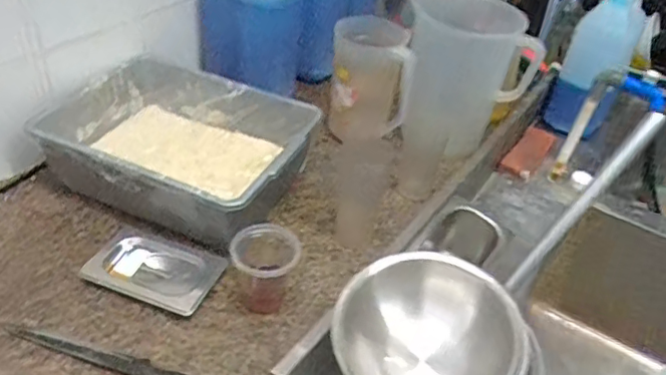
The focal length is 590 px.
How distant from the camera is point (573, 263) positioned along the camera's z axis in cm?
111.4

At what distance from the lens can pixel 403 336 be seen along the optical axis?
695 millimetres

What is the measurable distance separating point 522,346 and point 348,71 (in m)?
0.60

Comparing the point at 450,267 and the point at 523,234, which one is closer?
the point at 450,267

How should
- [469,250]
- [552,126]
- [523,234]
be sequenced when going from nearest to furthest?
[469,250] < [523,234] < [552,126]

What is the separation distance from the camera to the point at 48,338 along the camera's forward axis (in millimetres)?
744

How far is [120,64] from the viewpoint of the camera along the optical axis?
1.02 metres

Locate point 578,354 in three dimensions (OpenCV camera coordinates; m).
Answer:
(0.505, 0.344, 1.206)

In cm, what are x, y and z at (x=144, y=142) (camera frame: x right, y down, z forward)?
(-33.7, -8.0, 105.1)

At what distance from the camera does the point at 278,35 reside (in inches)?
43.67

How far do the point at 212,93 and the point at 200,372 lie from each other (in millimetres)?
521

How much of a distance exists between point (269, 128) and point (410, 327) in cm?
47.5

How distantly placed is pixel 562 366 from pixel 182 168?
2.828 ft

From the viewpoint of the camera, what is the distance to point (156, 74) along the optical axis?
1069 mm

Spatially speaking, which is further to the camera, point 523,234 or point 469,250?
point 523,234

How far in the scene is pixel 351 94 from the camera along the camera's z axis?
103.8 centimetres

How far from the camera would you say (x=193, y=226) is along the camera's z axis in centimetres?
86.1

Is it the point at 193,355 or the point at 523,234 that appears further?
the point at 523,234

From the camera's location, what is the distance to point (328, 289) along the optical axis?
83.9 cm

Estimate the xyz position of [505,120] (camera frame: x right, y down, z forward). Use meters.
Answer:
(0.328, -0.127, 1.118)

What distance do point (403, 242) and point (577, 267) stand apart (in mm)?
394

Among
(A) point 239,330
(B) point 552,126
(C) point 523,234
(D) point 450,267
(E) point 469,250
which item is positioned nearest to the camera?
(D) point 450,267

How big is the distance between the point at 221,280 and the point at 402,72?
485 mm
